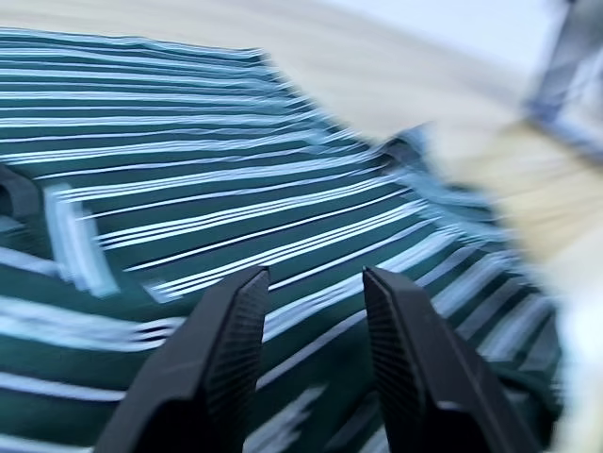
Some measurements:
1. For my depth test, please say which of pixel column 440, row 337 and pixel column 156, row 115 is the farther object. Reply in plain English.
Pixel column 156, row 115 is the more distant one.
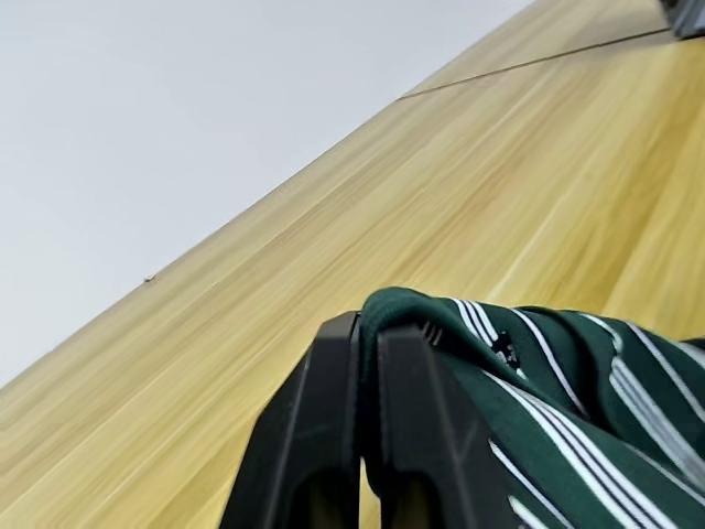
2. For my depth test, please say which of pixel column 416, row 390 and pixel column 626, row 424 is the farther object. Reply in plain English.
Pixel column 626, row 424 is the more distant one.
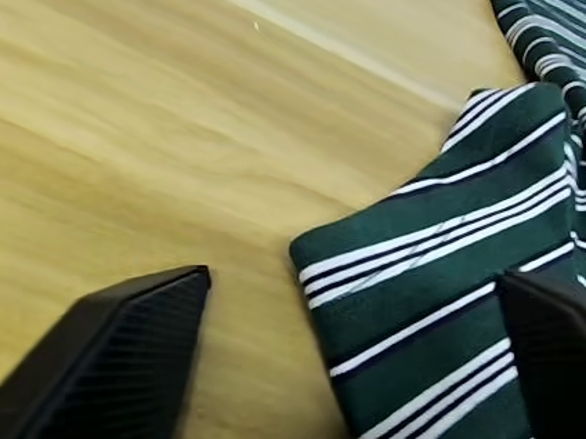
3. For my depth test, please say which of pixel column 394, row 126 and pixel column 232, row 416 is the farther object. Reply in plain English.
Pixel column 394, row 126 is the more distant one.
